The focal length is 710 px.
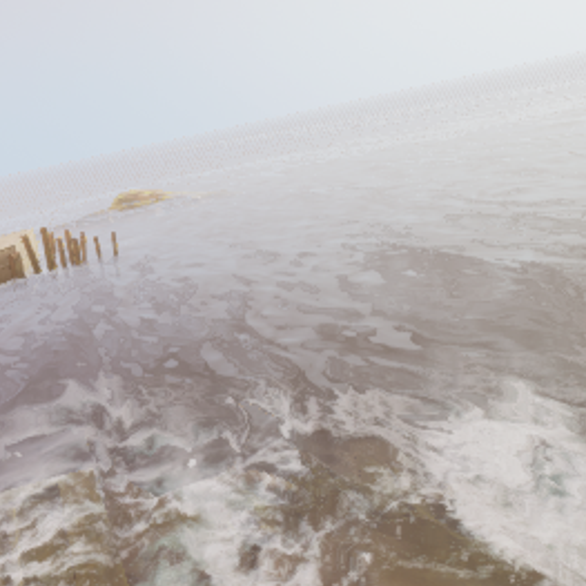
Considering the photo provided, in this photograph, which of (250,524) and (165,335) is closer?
(250,524)

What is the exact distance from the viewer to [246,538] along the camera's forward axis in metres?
8.93

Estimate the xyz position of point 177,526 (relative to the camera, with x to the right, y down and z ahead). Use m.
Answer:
(-1.53, 2.93, 9.38)

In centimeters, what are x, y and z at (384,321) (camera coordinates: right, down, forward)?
(203, 61, 1836)

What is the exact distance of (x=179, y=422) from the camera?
46.3 ft

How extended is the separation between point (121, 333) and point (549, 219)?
49.8 ft

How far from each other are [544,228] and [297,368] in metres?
12.8

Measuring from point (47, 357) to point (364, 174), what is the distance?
3558 cm

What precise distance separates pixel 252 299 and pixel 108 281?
954 cm

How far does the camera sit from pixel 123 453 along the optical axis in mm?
13077

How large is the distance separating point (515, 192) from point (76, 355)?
21408mm

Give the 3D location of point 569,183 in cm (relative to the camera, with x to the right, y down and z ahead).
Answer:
(1121, -482, 3302)

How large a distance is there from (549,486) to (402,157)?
169 feet

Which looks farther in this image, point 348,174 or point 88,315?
point 348,174

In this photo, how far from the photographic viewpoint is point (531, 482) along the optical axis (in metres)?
10.2

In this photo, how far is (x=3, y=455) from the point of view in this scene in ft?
44.8

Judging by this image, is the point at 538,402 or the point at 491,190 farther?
the point at 491,190

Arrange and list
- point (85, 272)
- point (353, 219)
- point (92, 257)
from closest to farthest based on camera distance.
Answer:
point (85, 272) < point (353, 219) < point (92, 257)

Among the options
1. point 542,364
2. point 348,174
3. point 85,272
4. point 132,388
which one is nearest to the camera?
point 542,364

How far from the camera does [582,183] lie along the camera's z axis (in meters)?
32.4

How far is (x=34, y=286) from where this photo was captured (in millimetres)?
30595

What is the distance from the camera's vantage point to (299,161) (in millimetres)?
77243

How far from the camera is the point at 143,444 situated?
525 inches
